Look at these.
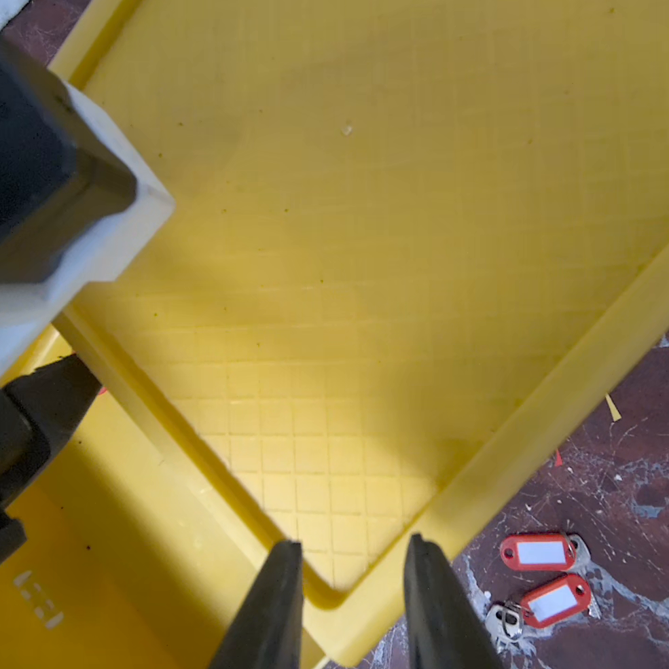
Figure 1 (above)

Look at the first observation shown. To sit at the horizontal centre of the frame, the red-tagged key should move left.
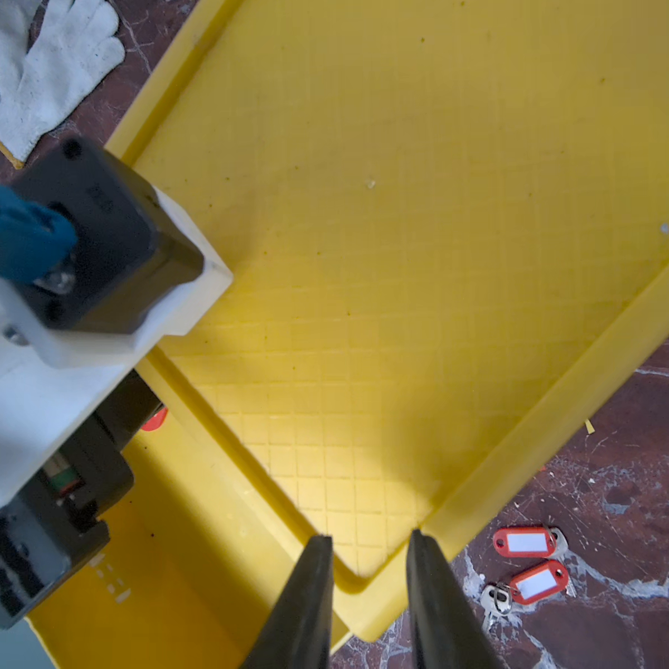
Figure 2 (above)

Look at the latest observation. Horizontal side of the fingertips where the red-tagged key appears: right
